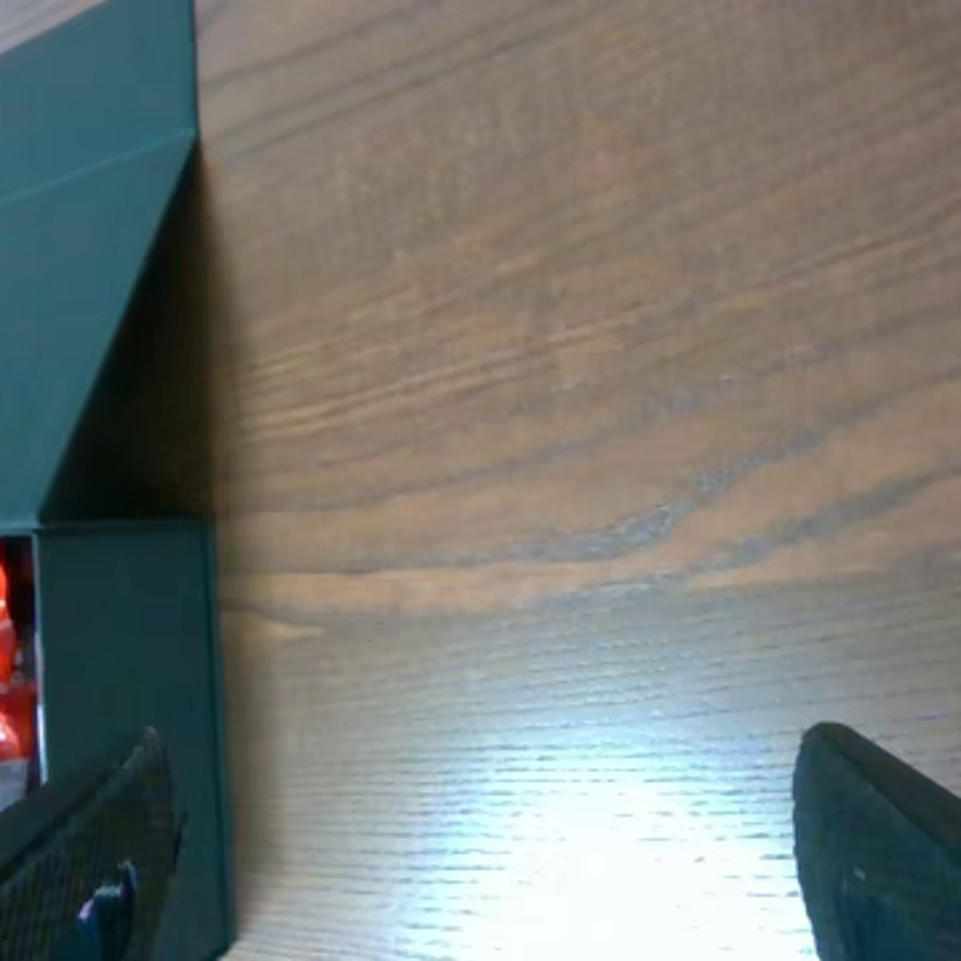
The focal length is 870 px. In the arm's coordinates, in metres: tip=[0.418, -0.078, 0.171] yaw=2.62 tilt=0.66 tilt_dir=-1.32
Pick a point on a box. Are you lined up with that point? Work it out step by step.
Box: pixel (9, 428)
Going straight down, the gripper lands at: (768, 612)
Gap right in the image ≈ -0.265 m
Gap up in the image ≈ 0.058 m
Image right, in the arm's axes = (cos(yaw), sin(yaw)) = (cos(2.62), sin(2.62)) = (-0.867, 0.498)
Image up, in the arm's axes = (-sin(yaw), cos(yaw)) = (-0.498, -0.867)
Move = gap right × image right + gap up × image up = -0.265 × (-0.867, 0.498) + 0.058 × (-0.498, -0.867) = (0.201, -0.182) m
New position = tip + move = (0.418, -0.078) + (0.201, -0.182) = (0.619, -0.260) m
Length of the move = √(0.201² + (-0.182)²) = 0.271 m
Lined up (within 0.02 m)? 0.271 ≥ 0.02, so no
